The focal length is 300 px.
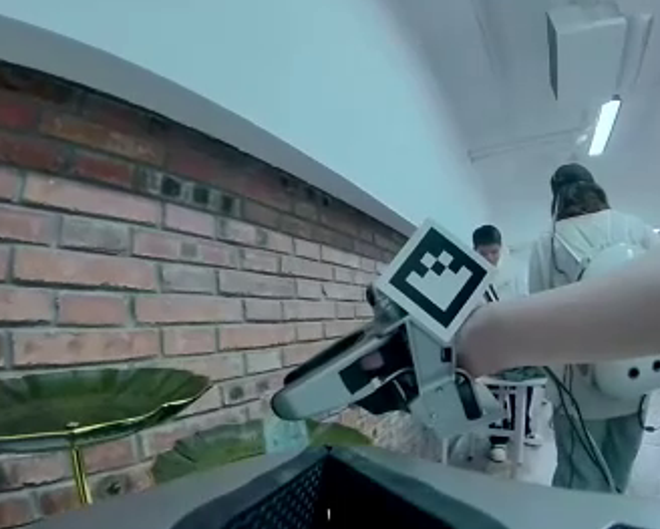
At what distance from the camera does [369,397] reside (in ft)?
0.836

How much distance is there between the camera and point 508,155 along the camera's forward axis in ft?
10.992

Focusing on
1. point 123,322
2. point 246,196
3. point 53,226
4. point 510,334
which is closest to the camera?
point 510,334

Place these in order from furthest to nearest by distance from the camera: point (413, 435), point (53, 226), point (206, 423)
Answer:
point (413, 435) → point (206, 423) → point (53, 226)

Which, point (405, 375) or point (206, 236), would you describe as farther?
point (206, 236)

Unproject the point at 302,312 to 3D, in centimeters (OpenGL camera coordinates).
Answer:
(-7.4, -13.1, -81.5)

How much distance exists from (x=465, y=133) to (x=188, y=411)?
3.821m

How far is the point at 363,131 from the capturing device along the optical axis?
956mm

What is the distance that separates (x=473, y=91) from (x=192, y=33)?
9.961 ft

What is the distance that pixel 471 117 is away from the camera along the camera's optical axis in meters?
3.037

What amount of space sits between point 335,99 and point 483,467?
223.4 cm

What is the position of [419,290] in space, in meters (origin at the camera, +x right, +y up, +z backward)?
(0.060, -0.017, -0.200)

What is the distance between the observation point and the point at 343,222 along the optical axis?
3.461 ft

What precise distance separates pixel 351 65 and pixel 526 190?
387.3 cm

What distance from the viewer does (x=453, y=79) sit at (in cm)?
253.1

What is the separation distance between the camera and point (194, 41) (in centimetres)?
44.7

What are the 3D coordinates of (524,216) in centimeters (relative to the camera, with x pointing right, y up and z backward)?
(274.8, 73.5, -392.3)

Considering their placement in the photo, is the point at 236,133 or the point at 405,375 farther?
the point at 236,133

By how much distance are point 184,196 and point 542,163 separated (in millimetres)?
4428

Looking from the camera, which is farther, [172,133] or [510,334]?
[172,133]

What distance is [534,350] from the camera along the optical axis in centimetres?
20.3

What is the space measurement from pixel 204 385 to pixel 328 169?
0.676 metres

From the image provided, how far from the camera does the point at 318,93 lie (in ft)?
2.494
